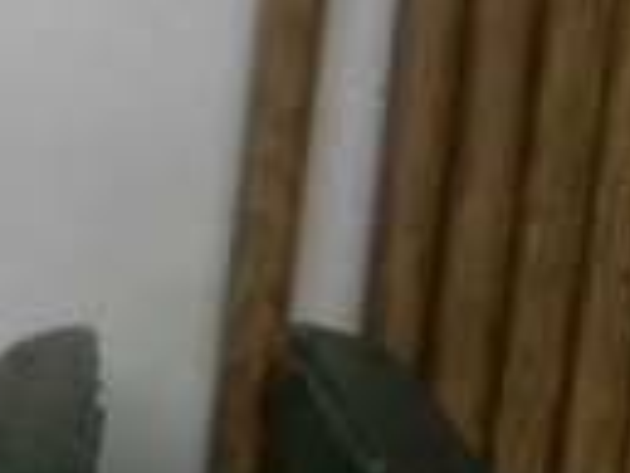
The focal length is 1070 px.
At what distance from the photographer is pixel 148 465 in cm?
11.2

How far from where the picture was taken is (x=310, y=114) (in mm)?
120

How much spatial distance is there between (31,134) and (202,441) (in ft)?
0.127

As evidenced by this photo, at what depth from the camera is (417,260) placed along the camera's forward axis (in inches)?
4.55

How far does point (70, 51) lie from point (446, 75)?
40 mm

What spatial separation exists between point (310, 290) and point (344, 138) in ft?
0.056

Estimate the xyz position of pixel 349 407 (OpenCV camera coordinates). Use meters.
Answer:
(0.002, 0.013, 0.082)

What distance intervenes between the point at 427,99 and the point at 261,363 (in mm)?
33

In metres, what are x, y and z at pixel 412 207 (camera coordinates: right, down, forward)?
(0.010, -0.003, 0.116)

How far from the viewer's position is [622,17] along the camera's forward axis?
0.399 feet

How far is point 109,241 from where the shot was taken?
11.5 centimetres

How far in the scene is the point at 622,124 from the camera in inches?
4.67

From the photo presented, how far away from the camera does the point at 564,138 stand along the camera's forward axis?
0.118 meters

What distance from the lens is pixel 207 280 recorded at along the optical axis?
0.116 meters

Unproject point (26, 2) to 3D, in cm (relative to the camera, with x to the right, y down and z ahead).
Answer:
(-3.2, -2.6, 11.7)

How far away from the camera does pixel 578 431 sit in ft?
0.373

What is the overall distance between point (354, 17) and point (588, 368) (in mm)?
45
